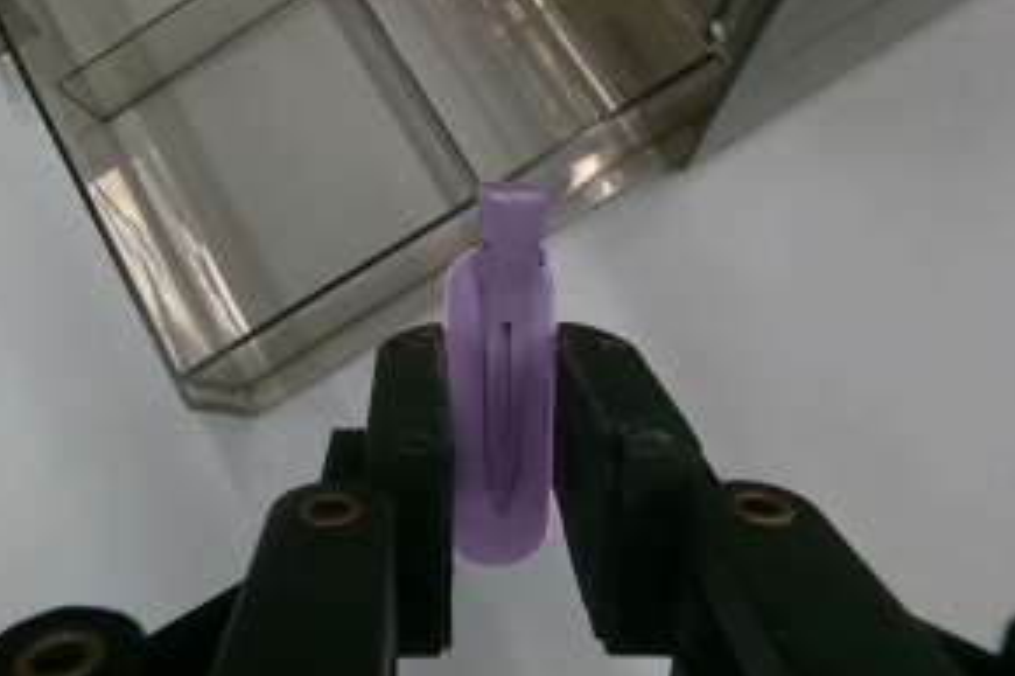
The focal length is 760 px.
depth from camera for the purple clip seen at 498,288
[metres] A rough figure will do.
Maybe 0.09 metres.
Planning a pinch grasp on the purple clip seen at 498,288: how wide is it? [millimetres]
The purple clip seen at 498,288: about 12 millimetres.
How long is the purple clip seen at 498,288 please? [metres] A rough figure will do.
Roughly 0.05 metres at its longest.
